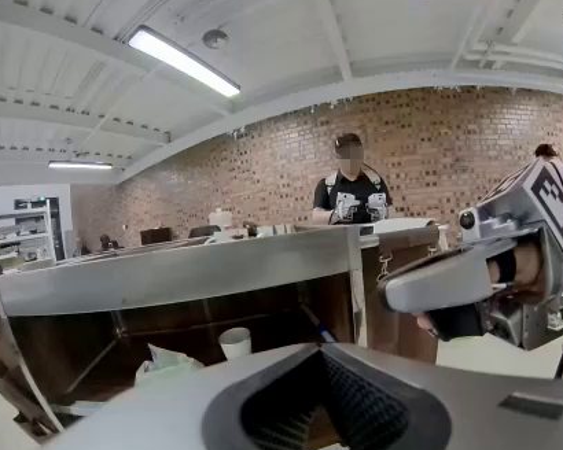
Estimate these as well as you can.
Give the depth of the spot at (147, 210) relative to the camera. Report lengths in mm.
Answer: approximately 3218 mm
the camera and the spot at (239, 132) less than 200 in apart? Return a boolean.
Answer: true
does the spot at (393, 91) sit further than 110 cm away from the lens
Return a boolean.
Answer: true
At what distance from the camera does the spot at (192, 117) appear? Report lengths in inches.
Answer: approximately 105.7 in
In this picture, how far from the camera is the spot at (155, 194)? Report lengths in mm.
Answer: approximately 3121 mm
